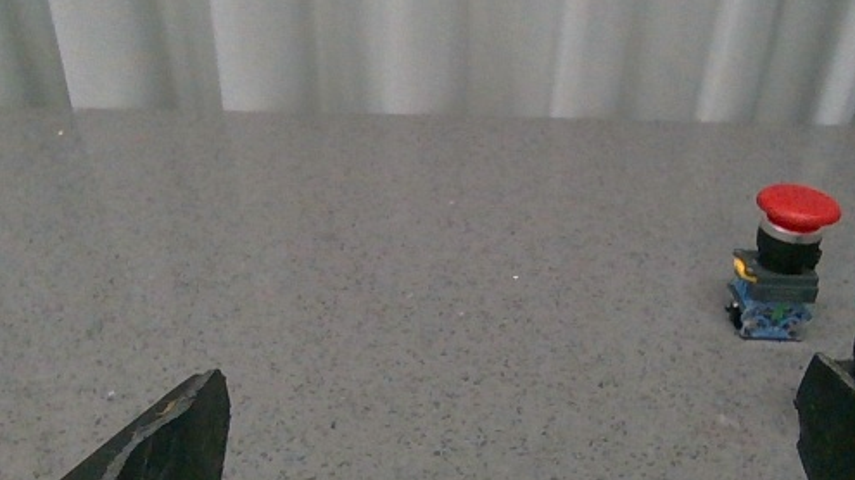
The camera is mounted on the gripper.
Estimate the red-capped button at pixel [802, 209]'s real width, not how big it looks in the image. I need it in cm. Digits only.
3.6
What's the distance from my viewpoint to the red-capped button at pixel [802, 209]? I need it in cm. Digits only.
32.3
